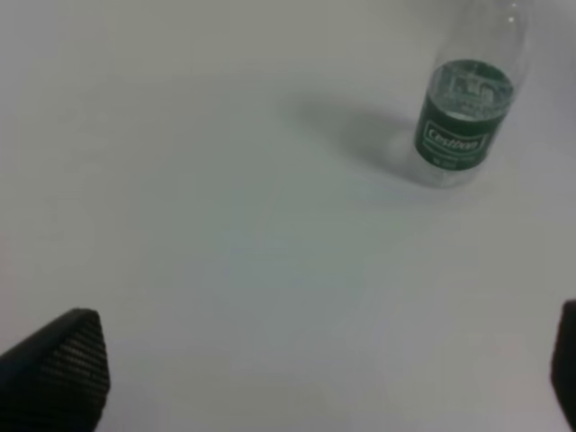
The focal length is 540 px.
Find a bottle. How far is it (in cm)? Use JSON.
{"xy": [481, 67], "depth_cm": 33.9}
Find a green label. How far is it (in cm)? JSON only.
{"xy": [469, 98], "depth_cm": 35.3}
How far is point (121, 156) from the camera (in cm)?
44.0
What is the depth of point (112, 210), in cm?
40.8
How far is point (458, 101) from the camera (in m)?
0.358
